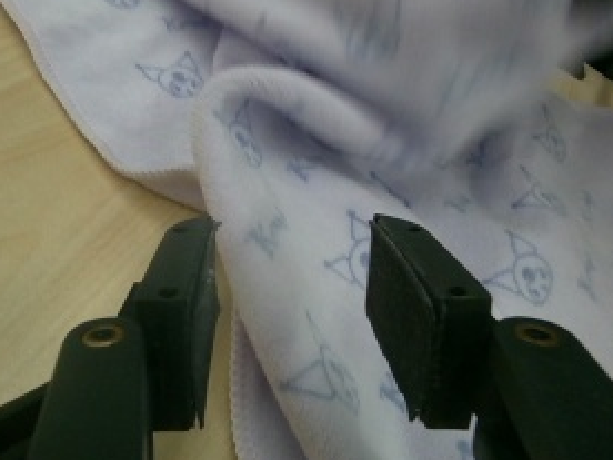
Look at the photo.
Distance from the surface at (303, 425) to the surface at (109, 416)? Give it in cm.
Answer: 5.5 cm or so.
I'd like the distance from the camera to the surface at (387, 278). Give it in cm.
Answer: The camera is 9.0 cm from the surface at (387, 278).
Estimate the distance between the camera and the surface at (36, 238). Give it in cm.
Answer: Depth: 14.1 cm.
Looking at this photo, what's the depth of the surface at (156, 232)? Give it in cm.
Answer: It's about 16.1 cm away.
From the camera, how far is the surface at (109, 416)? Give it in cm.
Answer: 5.3 cm, roughly.
